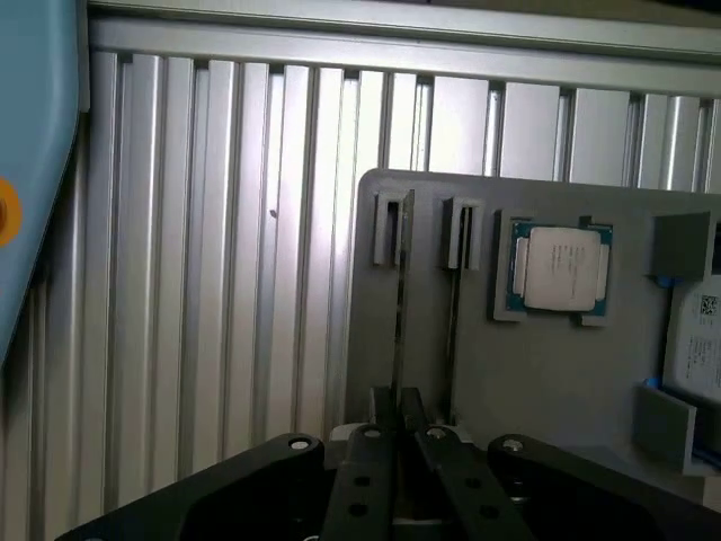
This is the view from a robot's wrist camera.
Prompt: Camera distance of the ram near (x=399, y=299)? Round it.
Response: 9 inches or so.

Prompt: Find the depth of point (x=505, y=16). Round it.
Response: Maybe 9 inches.

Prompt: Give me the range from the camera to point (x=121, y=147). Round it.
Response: That's 9 inches.

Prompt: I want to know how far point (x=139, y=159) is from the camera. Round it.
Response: About 9 inches from the camera.

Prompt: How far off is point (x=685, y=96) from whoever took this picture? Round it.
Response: Looks like 10 inches.

